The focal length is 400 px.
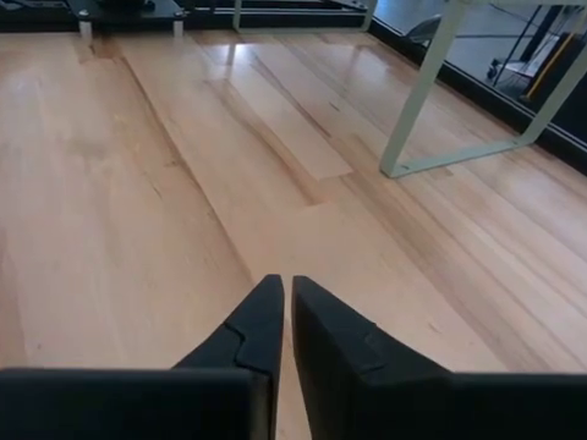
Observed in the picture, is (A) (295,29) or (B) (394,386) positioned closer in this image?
(B) (394,386)

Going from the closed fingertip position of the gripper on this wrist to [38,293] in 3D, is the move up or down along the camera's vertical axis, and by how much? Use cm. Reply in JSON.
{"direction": "down", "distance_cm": 2.0}

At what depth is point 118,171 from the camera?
0.919 ft

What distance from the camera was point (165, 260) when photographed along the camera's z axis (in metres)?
0.23

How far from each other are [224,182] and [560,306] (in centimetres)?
25.2

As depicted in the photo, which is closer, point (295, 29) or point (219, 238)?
point (219, 238)

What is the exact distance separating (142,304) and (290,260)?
96 mm

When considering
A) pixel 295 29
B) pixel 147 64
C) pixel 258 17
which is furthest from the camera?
pixel 295 29

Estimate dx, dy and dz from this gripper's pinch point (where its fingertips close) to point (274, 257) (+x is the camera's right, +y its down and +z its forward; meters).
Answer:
(-0.013, 0.005, 0.147)

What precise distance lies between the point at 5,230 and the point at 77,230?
4.1 cm

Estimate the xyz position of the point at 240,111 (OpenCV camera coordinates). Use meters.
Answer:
(-0.052, -0.104, 0.380)

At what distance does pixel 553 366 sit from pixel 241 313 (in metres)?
0.25

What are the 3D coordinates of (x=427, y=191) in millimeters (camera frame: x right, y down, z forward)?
(114, -25, 352)

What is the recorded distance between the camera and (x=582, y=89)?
81.29 inches

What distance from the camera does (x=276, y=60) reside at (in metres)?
0.48

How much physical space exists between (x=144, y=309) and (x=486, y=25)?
16.050 ft

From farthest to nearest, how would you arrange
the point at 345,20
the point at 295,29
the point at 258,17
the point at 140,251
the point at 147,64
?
the point at 345,20 > the point at 295,29 > the point at 258,17 > the point at 147,64 > the point at 140,251

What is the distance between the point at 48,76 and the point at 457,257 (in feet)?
1.28

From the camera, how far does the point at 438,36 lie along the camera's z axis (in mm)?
283

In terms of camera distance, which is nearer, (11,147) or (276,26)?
(11,147)

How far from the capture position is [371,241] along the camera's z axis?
11.42 inches

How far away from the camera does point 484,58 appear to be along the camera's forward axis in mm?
3494

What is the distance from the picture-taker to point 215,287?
0.23 m

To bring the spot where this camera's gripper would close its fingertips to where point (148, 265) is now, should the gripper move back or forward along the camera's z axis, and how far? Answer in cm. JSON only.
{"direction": "forward", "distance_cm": 11.9}

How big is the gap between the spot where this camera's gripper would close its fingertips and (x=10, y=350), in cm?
15.7

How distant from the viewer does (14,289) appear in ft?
0.65

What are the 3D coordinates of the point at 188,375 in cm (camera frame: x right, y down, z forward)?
(-0.9, 1.4, 3.4)
